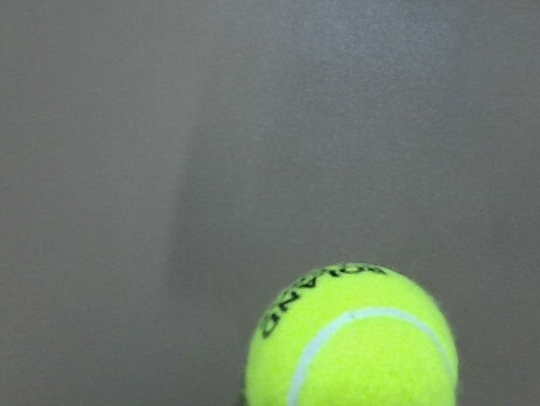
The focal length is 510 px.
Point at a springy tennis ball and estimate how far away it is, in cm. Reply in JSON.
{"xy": [351, 346], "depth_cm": 14.6}
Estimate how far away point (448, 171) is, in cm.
21.9
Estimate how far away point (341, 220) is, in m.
0.212
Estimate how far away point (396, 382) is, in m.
0.144
